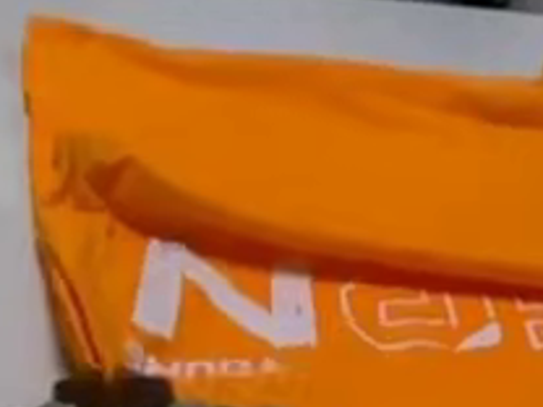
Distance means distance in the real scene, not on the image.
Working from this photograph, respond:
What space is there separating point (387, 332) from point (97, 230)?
0.341 feet

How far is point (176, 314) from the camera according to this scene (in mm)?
279

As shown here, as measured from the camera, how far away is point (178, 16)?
1.855ft

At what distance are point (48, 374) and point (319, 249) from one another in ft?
0.398

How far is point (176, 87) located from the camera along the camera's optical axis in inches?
17.63

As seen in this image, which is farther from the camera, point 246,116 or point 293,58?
point 293,58

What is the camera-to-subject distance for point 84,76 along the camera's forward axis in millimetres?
432

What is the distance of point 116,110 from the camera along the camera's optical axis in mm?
406

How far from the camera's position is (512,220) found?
1.282 feet

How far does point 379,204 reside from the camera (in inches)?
14.85

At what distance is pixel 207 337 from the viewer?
0.274m

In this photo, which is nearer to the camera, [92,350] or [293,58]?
[92,350]

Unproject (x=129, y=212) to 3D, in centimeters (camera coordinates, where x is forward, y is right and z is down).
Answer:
(31.9, -5.4, 0.4)

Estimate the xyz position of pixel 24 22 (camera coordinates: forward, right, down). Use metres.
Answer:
(0.500, -0.148, -0.110)

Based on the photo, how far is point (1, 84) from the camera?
41.5 centimetres

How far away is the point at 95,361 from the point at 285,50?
337 millimetres

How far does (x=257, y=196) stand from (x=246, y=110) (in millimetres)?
92

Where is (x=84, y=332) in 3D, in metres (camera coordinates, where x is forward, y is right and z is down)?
(0.249, -0.055, 0.038)

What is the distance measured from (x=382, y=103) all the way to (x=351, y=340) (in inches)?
8.21

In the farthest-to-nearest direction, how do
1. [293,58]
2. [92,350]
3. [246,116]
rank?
[293,58]
[246,116]
[92,350]

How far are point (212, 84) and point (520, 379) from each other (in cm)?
23.0

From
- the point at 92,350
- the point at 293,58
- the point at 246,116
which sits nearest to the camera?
the point at 92,350
